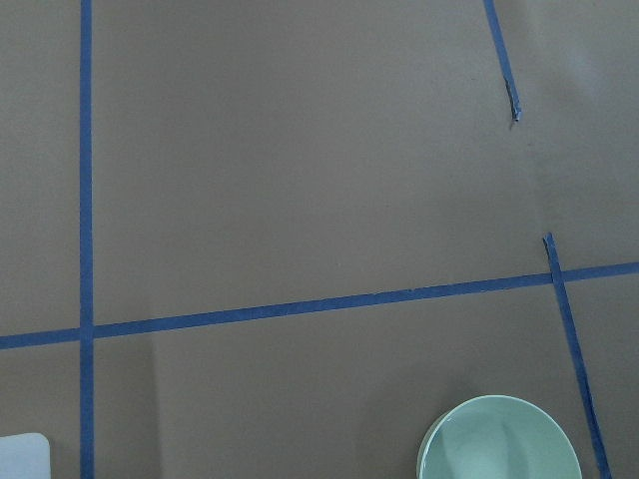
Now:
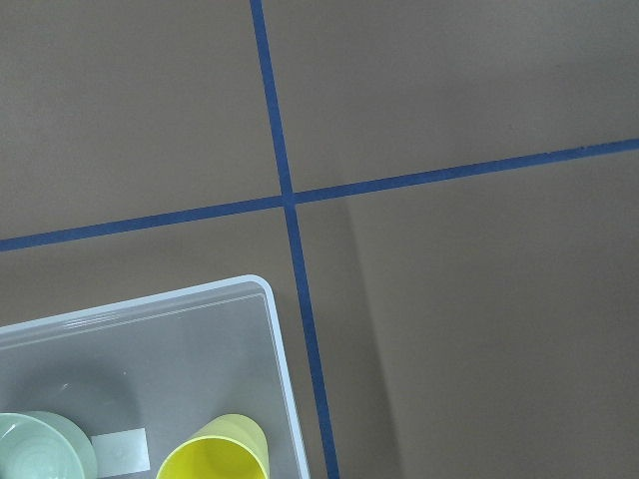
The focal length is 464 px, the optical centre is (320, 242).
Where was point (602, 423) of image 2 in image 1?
out of view
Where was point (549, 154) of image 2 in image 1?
[375, 295]
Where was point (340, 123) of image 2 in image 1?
[156, 252]
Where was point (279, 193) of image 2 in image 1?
[77, 325]
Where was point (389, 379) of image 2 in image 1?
out of view
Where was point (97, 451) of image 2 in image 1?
out of view
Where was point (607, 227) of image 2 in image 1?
[434, 377]
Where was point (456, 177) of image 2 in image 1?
[275, 315]
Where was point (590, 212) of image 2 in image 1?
[416, 359]
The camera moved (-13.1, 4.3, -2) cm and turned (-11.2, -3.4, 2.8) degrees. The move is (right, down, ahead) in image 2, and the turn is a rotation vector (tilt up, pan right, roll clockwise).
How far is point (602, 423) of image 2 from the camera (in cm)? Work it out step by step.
In image 1: out of view, so can't triangulate
Depth by eye ≈ 39.2 cm
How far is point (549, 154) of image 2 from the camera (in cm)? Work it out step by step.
In image 1: (375, 295)
Lens distortion: small
Without the rotation = (375, 295) rotated by (11.2, 3.4, -2.8) degrees = (403, 201)
Parallax in x = 403 − 549 = -146 px
Pixels from centre = 403 − 320 = 83 px
Depth = (focal length × move right − pixels from centre × move ahead) / parallax = (464 × (-13.1) − 83 × (-2)) / (-146) = (-6078.4 − (-166)) / (-146) = -5912.4 / (-146) = 40.5 cm
